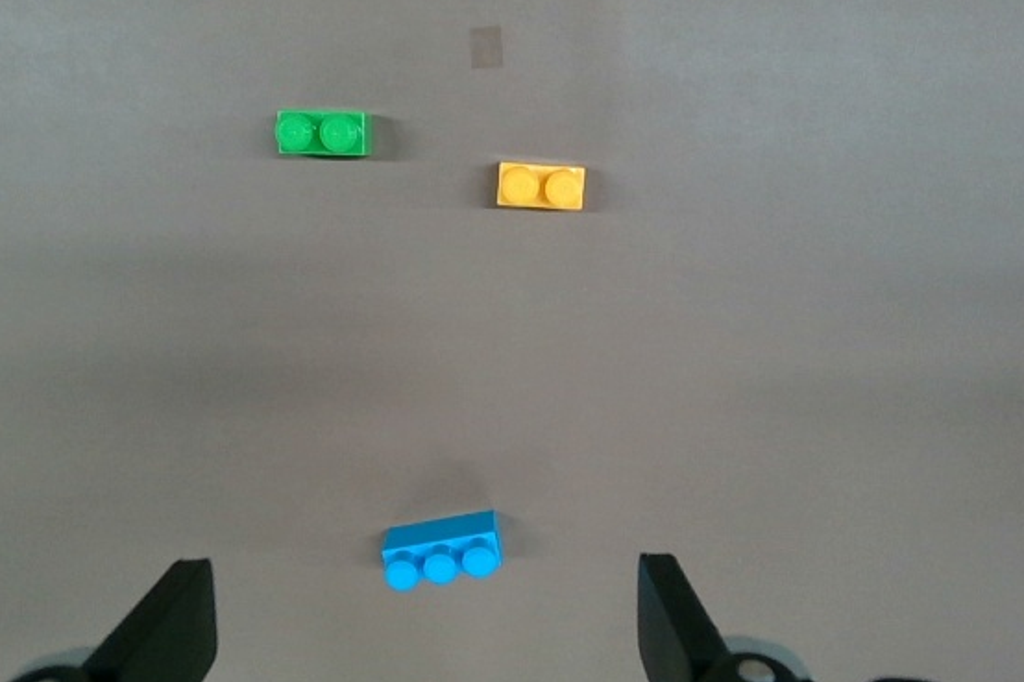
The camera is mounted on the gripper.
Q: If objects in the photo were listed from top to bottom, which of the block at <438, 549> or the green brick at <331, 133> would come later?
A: the block
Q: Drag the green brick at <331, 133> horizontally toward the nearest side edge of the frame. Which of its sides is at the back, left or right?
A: right
